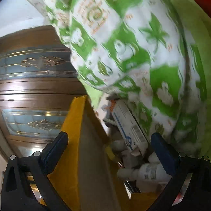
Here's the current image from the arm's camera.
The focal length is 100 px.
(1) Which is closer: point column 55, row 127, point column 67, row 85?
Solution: point column 67, row 85
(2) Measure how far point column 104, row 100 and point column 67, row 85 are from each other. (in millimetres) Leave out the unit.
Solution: 784
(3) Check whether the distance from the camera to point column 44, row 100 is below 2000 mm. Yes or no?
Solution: yes
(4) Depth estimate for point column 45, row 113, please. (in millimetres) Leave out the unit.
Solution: 1098
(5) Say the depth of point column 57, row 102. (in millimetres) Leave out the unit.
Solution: 1077
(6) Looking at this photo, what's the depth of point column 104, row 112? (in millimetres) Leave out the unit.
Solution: 389
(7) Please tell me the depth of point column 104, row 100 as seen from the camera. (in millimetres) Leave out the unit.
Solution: 391
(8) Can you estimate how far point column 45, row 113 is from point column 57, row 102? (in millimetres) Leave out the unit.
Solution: 228
